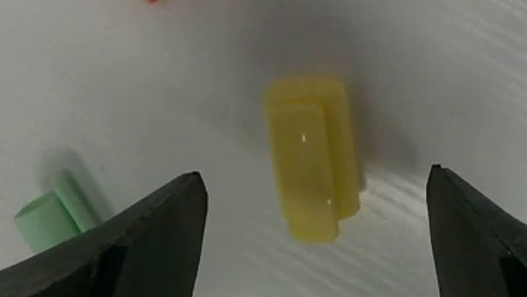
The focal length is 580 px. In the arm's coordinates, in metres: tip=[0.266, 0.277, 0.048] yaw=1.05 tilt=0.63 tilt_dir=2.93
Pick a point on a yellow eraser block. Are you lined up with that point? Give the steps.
Yellow eraser block: pixel (307, 136)
Where the gripper would land if lowered vertically: (320, 175)
Gap right in the image ≈ -0.003 m
Gap up in the image ≈ 0.011 m
Image right, in the arm's axes = (cos(yaw), sin(yaw)) = (cos(1.05), sin(1.05)) = (0.498, 0.867)
Image up, in the arm's axes = (-sin(yaw), cos(yaw)) = (-0.867, 0.498)
Move = gap right × image right + gap up × image up = -0.003 × (0.498, 0.867) + 0.011 × (-0.867, 0.498) = (-0.011, 0.003) m
Target = tip + move = (0.266, 0.277) + (-0.011, 0.003) = (0.255, 0.280) m
Distance to move = √((-0.011)² + 0.003²) = 0.011 m
Lined up (within 0.02 m)? 0.011 < 0.02, so yes
